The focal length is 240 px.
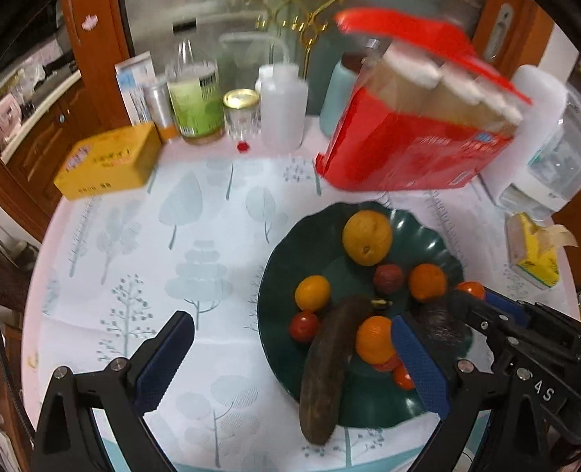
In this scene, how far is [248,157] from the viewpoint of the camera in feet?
1.069

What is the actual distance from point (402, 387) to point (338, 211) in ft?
0.635

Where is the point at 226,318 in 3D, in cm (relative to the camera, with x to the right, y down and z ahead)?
(-6.2, 7.9, 21.7)

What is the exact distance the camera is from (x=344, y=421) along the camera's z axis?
0.153 metres

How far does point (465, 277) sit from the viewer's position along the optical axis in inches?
10.10

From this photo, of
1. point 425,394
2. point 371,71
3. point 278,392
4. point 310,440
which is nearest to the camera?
point 425,394

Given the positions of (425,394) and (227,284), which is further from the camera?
(227,284)

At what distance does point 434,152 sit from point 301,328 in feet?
0.779

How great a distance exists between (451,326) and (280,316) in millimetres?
156

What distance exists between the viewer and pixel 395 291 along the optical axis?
23.5cm

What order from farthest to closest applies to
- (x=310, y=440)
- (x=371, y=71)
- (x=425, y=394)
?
(x=371, y=71)
(x=310, y=440)
(x=425, y=394)

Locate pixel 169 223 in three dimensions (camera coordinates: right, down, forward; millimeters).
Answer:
(-146, -16, 264)

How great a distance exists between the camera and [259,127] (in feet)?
1.088

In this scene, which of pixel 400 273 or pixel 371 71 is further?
pixel 400 273

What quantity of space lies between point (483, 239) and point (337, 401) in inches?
12.99

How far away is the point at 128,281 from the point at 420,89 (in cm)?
34.8

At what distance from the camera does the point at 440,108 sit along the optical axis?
178 mm

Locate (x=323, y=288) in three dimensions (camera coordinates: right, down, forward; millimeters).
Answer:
(29, 46, 208)

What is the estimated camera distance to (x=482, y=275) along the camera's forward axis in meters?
0.260

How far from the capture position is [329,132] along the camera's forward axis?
349 mm

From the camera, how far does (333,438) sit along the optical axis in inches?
6.45

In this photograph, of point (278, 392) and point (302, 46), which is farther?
point (302, 46)

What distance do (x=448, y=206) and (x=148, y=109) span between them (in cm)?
48.7
